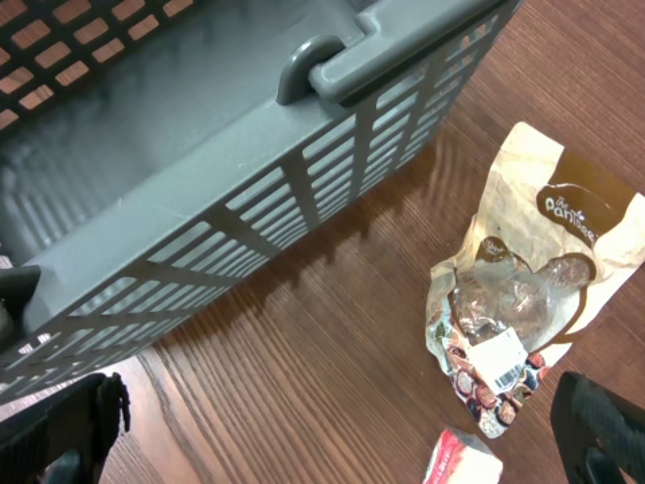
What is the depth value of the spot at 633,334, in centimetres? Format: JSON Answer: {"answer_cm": 34.6}
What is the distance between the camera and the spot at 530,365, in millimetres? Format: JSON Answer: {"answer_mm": 342}
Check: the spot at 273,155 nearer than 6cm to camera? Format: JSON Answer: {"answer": false}
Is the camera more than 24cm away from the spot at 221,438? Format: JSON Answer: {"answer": true}
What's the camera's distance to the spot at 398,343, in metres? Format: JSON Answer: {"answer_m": 0.360}
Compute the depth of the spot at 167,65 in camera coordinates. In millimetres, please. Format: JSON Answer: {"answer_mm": 393}
